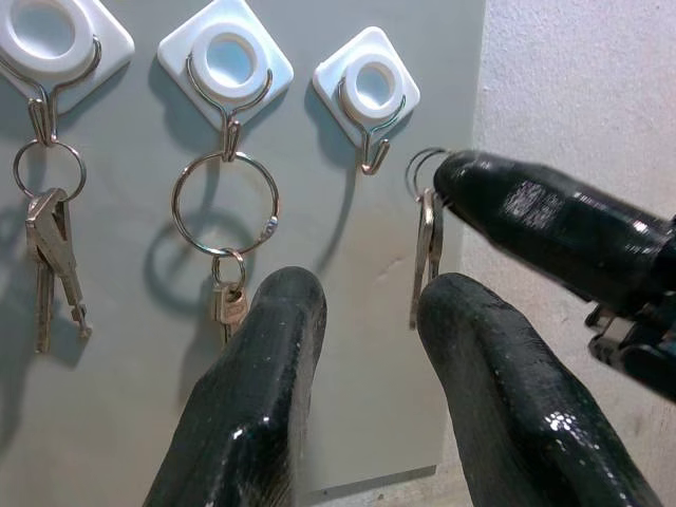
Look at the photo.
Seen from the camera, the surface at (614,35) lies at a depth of 25.5 cm.
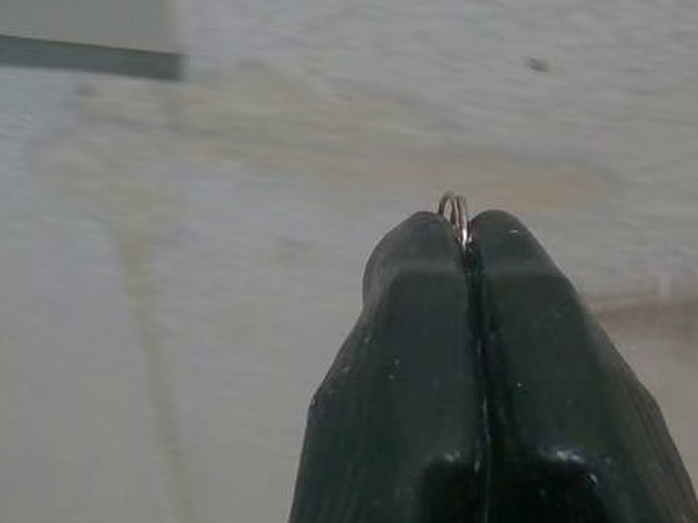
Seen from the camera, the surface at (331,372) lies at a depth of 6.7 cm.
